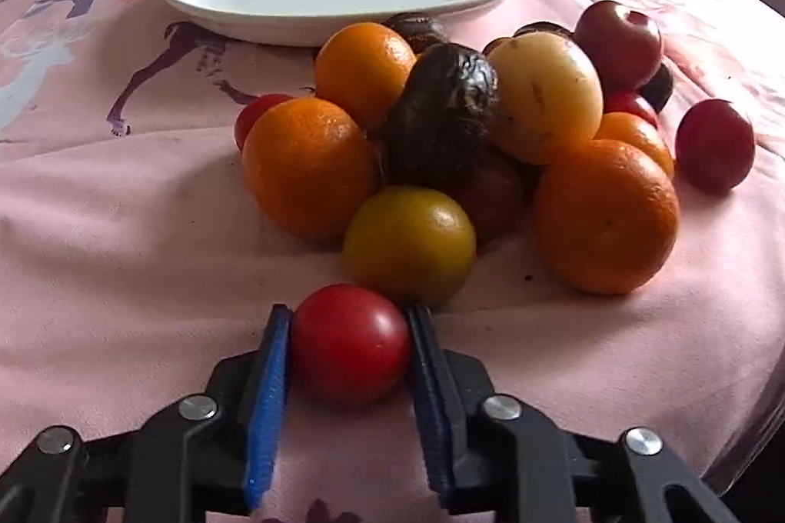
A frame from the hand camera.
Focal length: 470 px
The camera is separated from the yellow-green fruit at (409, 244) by 4.7 inches.
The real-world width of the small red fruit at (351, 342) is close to 1.1 inches.
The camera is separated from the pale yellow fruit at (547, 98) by 5.0 inches.
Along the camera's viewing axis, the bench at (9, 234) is 6.5 inches out.
